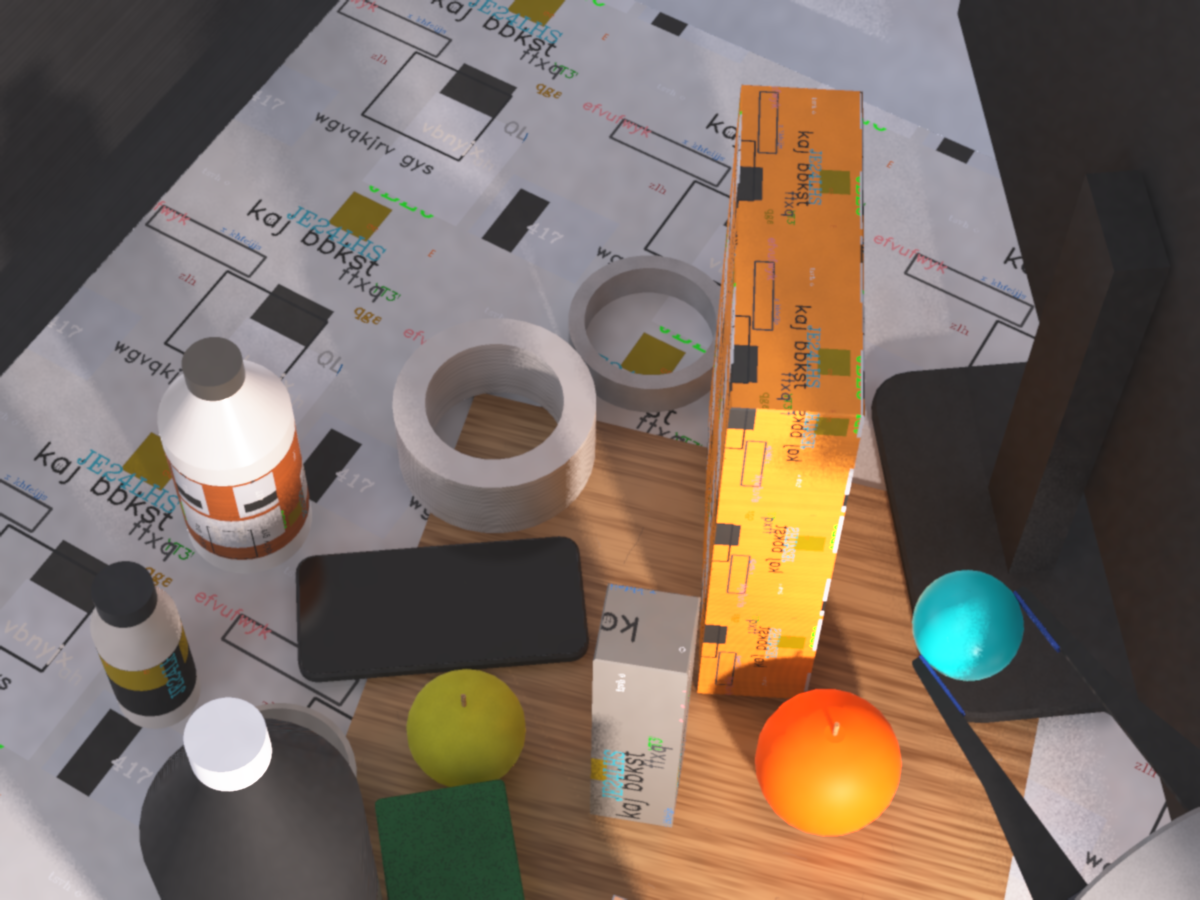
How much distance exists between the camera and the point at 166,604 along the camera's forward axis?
107.3 cm

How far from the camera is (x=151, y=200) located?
1.443 metres

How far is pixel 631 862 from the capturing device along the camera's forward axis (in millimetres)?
1095

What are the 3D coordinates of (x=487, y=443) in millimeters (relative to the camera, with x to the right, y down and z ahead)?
(-64, -4, 1228)

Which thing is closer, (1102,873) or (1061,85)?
(1102,873)

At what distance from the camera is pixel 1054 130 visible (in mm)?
1112

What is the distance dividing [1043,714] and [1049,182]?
27.7 cm

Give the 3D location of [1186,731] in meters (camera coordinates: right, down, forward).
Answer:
(0.266, 0.127, 0.984)

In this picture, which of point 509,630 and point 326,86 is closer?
point 509,630

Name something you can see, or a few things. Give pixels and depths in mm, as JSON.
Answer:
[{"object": "ball", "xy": [967, 625], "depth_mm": 826}, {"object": "phone", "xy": [440, 609], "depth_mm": 1161}]

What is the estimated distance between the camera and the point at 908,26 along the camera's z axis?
142.0 cm

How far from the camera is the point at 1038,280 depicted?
116.5 cm

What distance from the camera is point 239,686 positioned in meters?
1.148

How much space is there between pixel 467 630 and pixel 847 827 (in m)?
0.229

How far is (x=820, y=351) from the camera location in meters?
0.933

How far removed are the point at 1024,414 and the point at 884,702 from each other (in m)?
0.168

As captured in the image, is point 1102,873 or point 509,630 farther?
point 509,630

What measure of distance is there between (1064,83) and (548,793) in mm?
444
